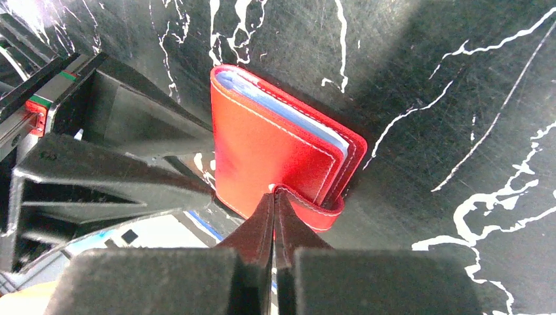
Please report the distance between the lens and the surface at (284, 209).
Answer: 11.5 centimeters
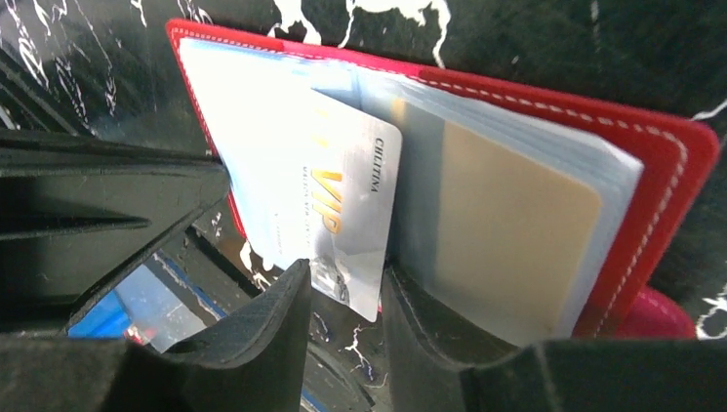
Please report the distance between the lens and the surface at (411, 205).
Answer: 12.4 centimeters
